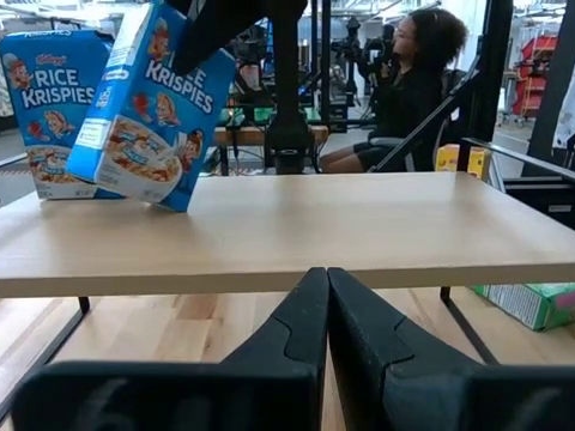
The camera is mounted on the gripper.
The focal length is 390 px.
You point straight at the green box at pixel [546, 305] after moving 226 mm right and 146 mm down.
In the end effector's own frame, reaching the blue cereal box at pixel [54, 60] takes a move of 184 mm left, 68 mm up and 201 mm forward.
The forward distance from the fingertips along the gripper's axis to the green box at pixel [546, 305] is 217 mm.
